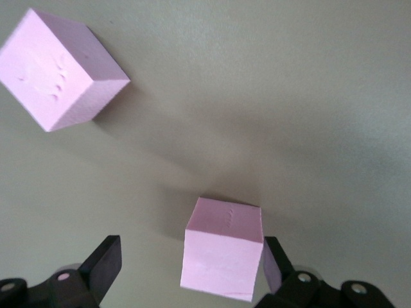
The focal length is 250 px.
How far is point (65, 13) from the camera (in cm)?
22.4
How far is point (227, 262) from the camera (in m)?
0.203
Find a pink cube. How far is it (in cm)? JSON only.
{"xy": [221, 250], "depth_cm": 20.1}
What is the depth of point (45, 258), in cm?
31.5
